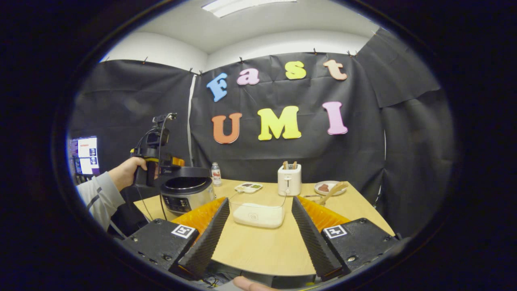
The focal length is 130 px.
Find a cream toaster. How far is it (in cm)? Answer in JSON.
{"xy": [289, 180], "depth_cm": 67.8}
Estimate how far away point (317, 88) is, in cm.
95.2
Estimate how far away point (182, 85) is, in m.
1.265
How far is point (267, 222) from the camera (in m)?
0.404
